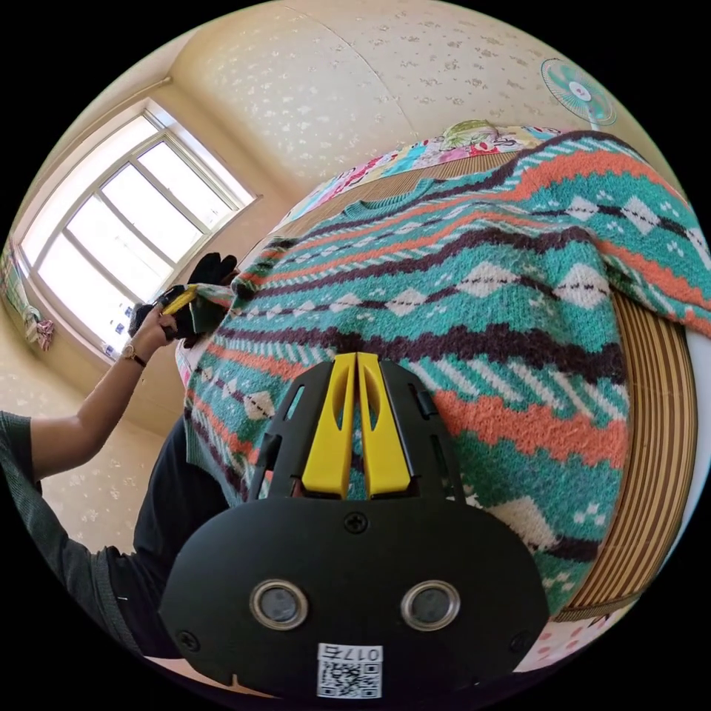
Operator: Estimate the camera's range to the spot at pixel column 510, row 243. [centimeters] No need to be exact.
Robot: 13 centimeters
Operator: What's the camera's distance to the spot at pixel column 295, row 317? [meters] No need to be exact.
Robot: 0.29 meters
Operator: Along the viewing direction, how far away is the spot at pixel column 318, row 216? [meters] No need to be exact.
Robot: 0.67 meters
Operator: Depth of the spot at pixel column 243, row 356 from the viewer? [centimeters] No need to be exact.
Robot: 31 centimeters
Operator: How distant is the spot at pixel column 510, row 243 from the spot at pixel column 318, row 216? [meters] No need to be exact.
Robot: 0.76 meters
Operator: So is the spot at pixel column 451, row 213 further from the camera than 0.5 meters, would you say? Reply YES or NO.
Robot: NO
